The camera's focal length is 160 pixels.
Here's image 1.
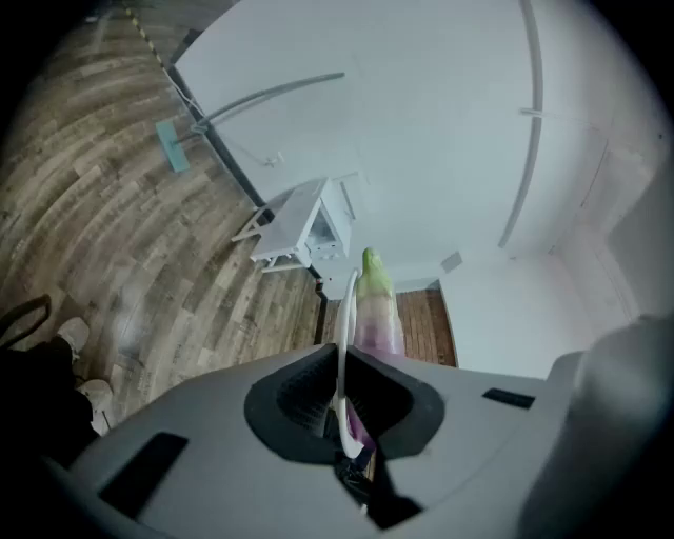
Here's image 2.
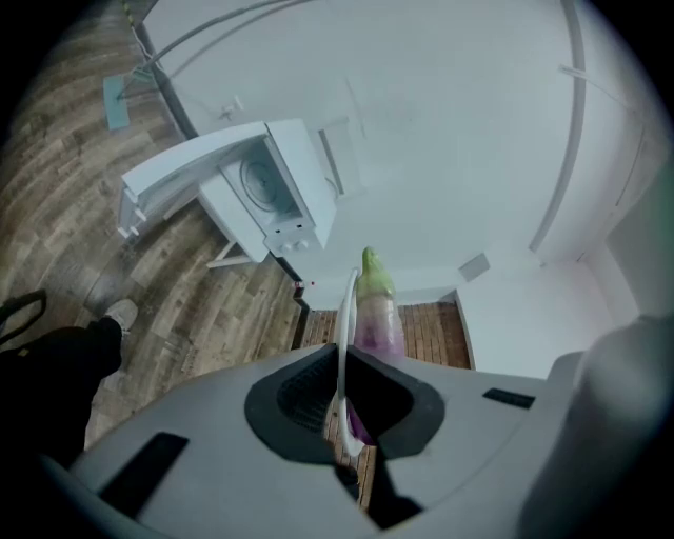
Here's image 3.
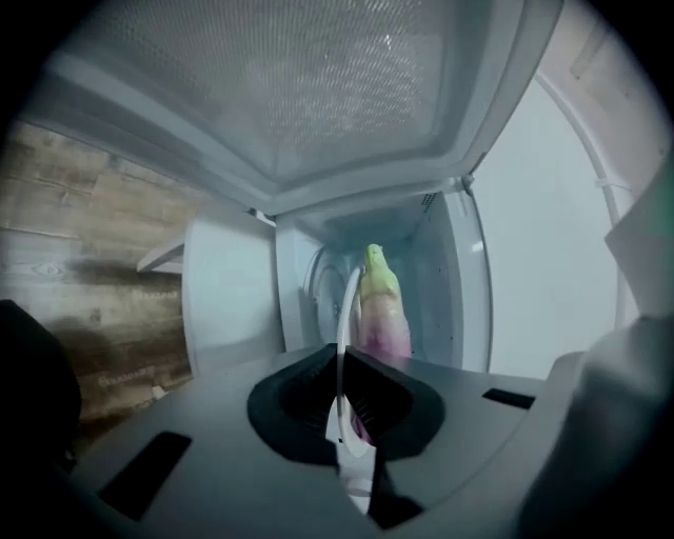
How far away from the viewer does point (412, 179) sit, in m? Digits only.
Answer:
0.13
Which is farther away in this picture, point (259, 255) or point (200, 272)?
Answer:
point (259, 255)
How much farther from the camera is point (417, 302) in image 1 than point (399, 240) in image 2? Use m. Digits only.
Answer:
0.60
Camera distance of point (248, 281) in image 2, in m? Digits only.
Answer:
1.00
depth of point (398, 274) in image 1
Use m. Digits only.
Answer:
1.62
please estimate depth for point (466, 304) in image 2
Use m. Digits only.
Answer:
0.96
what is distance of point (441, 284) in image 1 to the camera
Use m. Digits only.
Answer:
1.43
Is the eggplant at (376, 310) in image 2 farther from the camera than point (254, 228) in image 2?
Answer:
No
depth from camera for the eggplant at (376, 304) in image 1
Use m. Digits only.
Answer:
0.11
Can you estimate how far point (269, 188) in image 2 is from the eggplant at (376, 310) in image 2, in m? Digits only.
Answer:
0.69
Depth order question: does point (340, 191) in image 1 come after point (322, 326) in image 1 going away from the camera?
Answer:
No
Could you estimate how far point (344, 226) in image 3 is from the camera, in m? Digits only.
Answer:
0.26
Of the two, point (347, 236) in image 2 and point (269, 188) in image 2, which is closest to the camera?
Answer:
point (269, 188) in image 2
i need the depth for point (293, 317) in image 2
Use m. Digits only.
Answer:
1.42
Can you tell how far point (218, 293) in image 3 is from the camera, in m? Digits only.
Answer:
0.13
